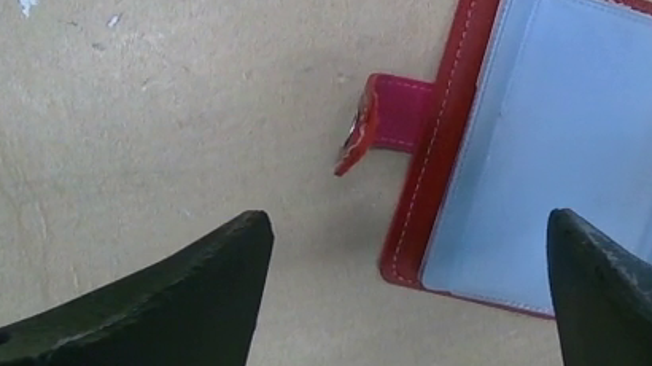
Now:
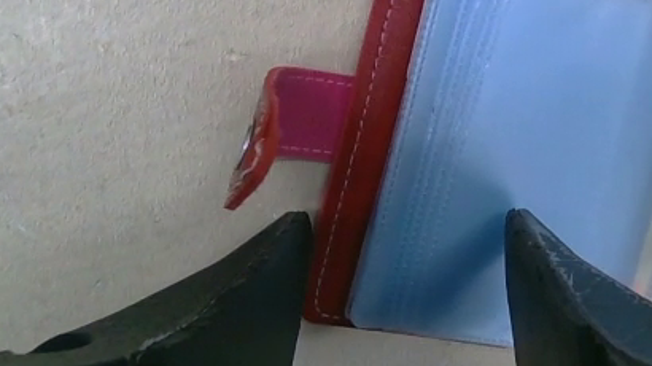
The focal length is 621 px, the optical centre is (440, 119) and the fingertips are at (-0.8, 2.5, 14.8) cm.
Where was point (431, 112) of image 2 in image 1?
[498, 115]
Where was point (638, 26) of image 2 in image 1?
out of view
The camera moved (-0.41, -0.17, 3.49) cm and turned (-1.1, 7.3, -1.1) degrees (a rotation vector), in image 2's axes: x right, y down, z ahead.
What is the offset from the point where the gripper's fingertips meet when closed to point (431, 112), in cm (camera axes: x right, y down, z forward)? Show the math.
Match in image 1: (498, 115)
Lens distortion: small
Corrected for the turn = (498, 115) rotated by (1.1, -7.3, 1.1) degrees = (419, 103)
Shift in x = 419 - 431 = -12 px
Pixels from centre = 419 - 440 = -21 px
Depth = (focal length × move right - pixels from centre × move ahead) / shift = (621 × (-0.41) - (-21) × 3.49) / (-12) = (-254.61 - (-73.29)) / (-12) = -181.32 / (-12) = 15.1 cm
Right of the camera = (x - centre x) × depth / focal length = (431 - 440) × 15.1 / 621 = -0.2 cm
Down from the camera = (y - centre y) × depth / focal length = (112 - 119) × 15.1 / 621 = -0.2 cm
From the fingertips = (right, down, depth) - fingertips = (-0.2, -0.2, 15.1) - (-0.8, 2.5, 14.8) = (0.6, -2.7, 0.3) cm
If I closed now, would that point be between the fingertips? no
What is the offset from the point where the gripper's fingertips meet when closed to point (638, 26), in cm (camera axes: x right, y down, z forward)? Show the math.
Match in image 1: out of view, so can't triangulate
Depth ≈ 15.5 cm
Right of the camera = (x - centre x) × depth / focal length = (638 - 440) × 15.5 / 621 = 4.9 cm
Down from the camera = (y - centre y) × depth / focal length = (26 - 119) × 15.5 / 621 = -2.3 cm
From the fingertips = (right, down, depth) - fingertips = (4.9, -2.3, 15.5) - (-0.8, 2.5, 14.8) = (5.7, -4.8, 0.7) cm
If I closed now, would that point be between the fingertips? no
